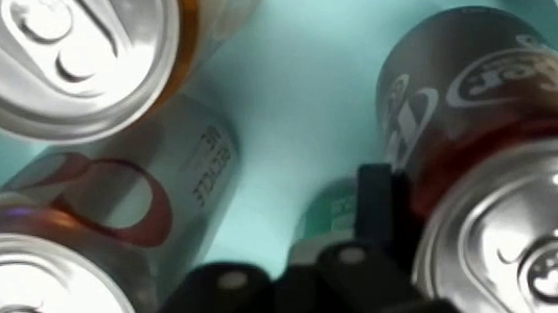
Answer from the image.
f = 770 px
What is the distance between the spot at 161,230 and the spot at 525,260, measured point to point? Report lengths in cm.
approximately 10.0 cm
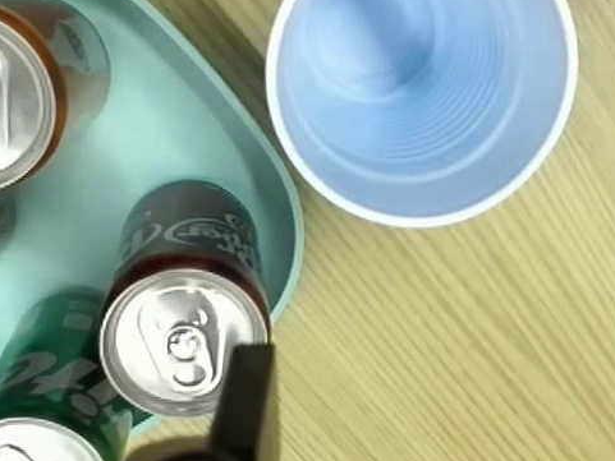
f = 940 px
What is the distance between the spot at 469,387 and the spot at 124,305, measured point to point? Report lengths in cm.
approximately 20.1 cm
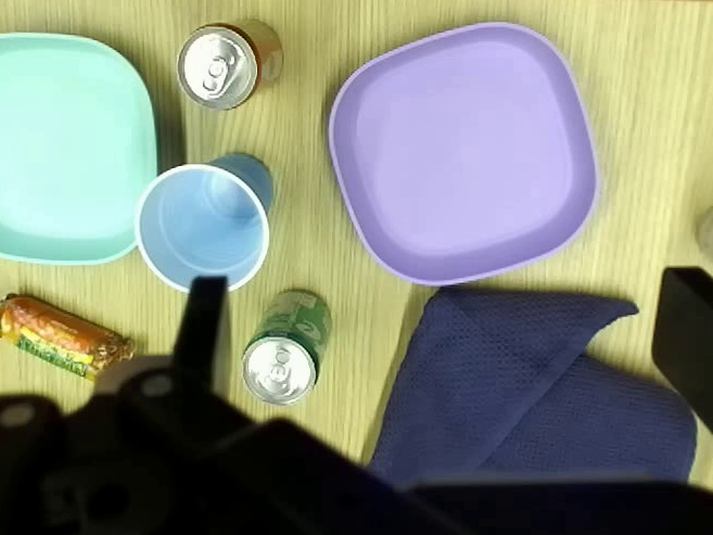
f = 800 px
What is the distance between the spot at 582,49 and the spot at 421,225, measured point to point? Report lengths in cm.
approximately 17.5 cm
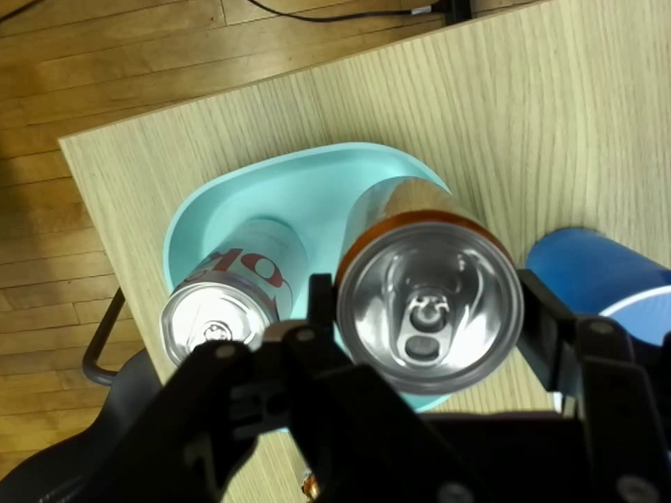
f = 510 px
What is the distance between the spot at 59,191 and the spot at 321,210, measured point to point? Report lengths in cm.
approximately 100.2 cm
